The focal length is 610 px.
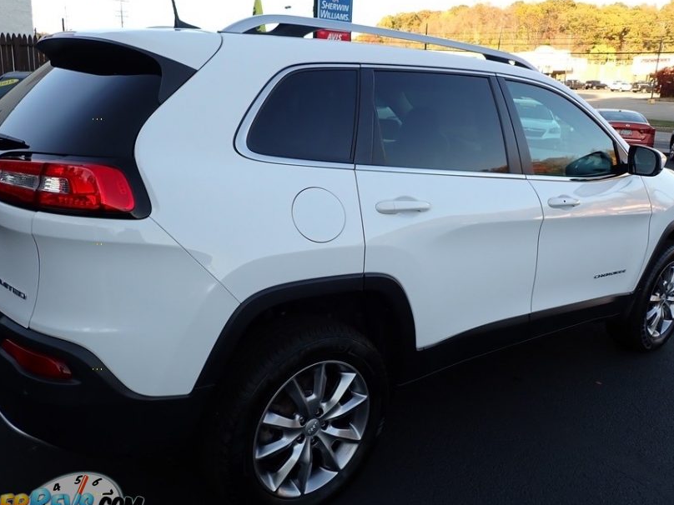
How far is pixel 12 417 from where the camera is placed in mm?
2056

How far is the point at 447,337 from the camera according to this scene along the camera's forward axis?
2799 mm

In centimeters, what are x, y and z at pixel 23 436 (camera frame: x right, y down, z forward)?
(-110, 65, 213)

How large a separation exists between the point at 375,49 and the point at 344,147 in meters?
0.53

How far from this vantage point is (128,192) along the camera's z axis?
1.86 metres

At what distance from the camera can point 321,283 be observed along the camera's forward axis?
2236 mm

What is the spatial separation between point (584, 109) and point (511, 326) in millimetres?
1376

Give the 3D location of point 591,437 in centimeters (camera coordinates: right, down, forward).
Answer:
(129, 95, 314)

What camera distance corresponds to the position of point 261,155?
216 centimetres

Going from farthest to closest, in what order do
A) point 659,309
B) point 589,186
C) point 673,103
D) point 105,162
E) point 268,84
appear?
point 673,103
point 659,309
point 589,186
point 268,84
point 105,162

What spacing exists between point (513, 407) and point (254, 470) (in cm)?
174

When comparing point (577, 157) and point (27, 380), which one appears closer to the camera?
point (27, 380)

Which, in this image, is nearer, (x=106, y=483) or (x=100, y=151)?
(x=100, y=151)

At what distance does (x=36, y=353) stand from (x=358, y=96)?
5.04ft

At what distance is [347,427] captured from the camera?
2.54 m

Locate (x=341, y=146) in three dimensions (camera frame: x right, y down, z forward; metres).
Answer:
(0.02, -0.42, 2.41)

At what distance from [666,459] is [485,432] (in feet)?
2.77

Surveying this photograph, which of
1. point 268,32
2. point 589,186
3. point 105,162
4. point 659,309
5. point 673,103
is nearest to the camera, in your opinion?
point 105,162

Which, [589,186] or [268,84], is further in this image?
[589,186]

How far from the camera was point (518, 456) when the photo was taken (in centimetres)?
295

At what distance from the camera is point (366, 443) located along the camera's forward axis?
257 cm

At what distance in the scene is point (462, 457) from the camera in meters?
2.92

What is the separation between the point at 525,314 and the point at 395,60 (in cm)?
143
